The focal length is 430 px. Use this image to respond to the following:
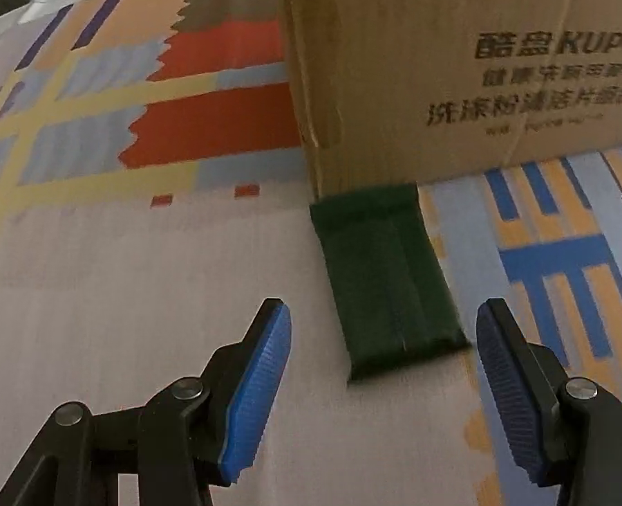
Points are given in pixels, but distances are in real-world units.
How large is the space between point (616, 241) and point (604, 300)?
3.7cm

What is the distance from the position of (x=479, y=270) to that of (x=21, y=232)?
0.273 m

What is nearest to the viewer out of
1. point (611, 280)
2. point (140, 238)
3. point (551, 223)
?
point (611, 280)

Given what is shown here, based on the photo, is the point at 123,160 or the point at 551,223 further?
the point at 123,160

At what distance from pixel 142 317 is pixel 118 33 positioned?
30.2 cm

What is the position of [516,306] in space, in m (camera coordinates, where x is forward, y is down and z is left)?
(0.172, 0.026, -0.090)

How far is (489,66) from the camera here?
14.2 centimetres

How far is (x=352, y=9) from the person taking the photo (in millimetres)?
116

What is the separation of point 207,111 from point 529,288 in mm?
218

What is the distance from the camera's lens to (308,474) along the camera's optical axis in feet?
0.498

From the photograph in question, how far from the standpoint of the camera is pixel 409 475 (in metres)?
0.146

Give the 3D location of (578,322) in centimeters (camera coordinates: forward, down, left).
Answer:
(16.3, 3.5, -11.8)

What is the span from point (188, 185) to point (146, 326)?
8.3 centimetres

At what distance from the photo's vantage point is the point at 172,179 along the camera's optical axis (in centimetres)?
23.6

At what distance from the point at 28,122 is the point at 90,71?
72mm

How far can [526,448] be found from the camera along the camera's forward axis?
71 mm

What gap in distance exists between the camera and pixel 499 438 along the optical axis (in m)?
0.147

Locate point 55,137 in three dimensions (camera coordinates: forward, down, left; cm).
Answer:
(27.6, -7.9, 20.0)

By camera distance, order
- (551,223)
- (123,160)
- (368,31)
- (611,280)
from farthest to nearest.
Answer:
(123,160)
(551,223)
(611,280)
(368,31)

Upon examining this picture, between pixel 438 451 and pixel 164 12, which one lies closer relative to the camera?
pixel 438 451

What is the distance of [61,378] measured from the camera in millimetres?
182

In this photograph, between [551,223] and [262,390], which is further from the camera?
[551,223]

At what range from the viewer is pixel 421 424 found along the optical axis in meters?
0.155
